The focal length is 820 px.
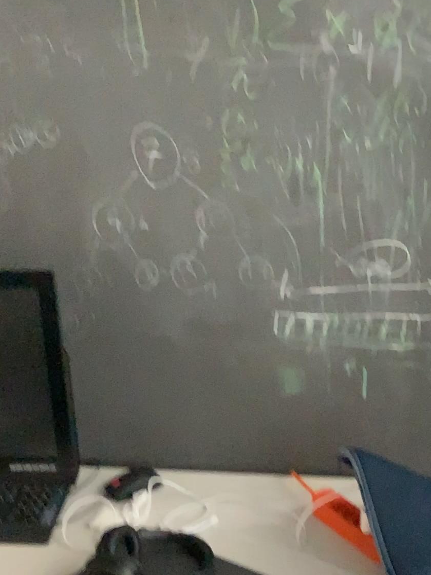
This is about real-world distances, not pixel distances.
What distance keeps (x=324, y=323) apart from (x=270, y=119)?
0.37m

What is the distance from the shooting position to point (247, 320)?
1.50m

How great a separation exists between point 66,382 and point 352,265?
60 cm

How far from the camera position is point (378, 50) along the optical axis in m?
1.31

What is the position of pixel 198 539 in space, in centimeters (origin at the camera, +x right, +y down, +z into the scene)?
(-3, 42, 135)

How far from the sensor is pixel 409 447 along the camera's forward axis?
1520 millimetres

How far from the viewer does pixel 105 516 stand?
1433 mm

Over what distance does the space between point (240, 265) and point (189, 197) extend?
149mm

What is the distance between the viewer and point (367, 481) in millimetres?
1233

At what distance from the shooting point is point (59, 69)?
142 centimetres

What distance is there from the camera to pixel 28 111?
1.45 metres

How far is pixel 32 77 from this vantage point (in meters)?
1.43

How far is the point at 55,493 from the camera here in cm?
147

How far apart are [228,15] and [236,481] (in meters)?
0.82

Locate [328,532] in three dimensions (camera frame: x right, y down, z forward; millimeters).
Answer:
(191, 414, 1360)

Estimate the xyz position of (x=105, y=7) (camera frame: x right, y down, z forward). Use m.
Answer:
(-0.17, -0.44, 1.37)

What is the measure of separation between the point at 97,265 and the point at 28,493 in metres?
0.43
